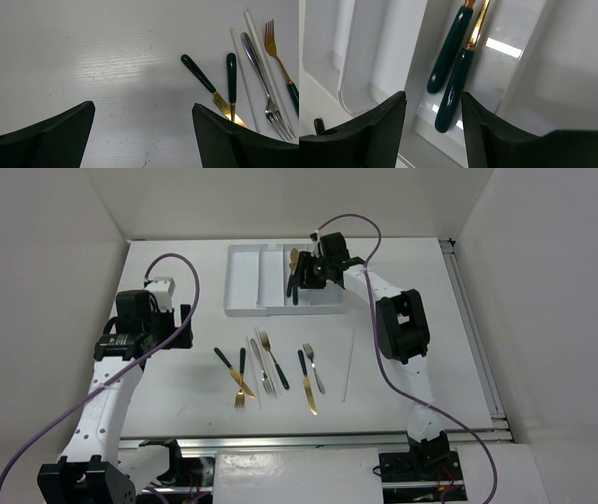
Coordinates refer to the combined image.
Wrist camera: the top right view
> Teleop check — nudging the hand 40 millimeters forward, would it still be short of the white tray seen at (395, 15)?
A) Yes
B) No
A
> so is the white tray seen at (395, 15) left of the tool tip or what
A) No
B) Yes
B
